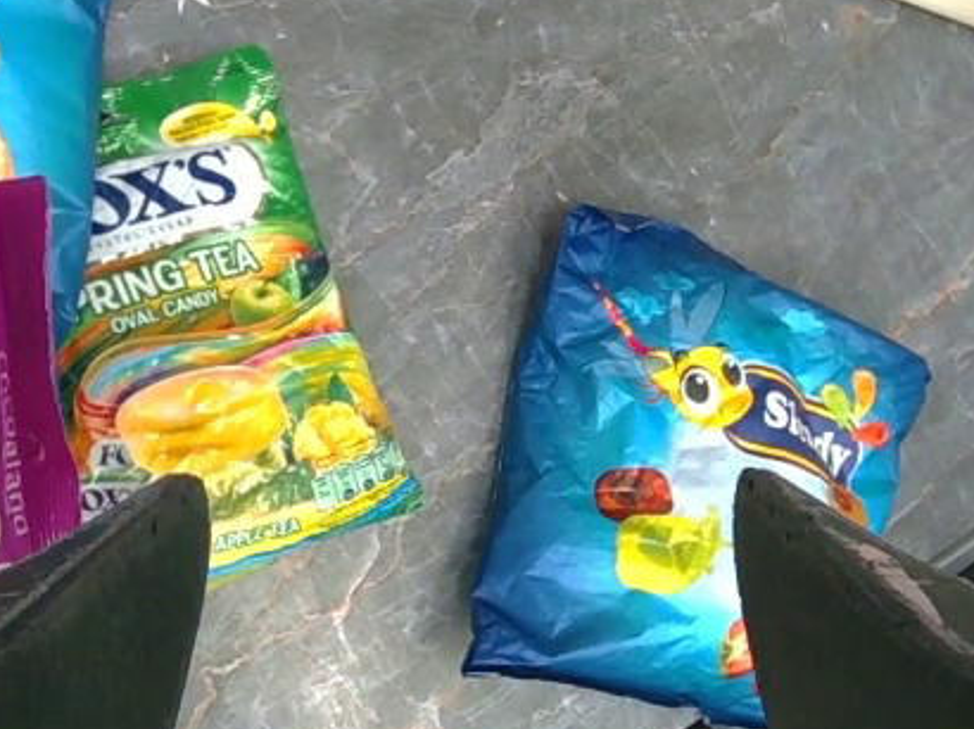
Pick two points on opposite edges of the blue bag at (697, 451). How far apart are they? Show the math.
Physical span ≈ 17.5 cm
Edges: (626, 693), (750, 274)
Span in pixels = √((750 − 626)² + (693 − 274)²) = 437 px
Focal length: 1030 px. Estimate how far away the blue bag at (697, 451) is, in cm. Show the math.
Distance = focal length × physical span ÷ span in pixels = 1030 × 17.5 ÷ 437 = 41.2 cm
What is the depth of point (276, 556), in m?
0.331
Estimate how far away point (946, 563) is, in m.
0.510
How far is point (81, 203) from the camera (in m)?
0.298
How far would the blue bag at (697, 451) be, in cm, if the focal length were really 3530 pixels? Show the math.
Distance = focal length × physical span ÷ span in pixels = 3530 × 17.5 ÷ 437 = 141.4 cm
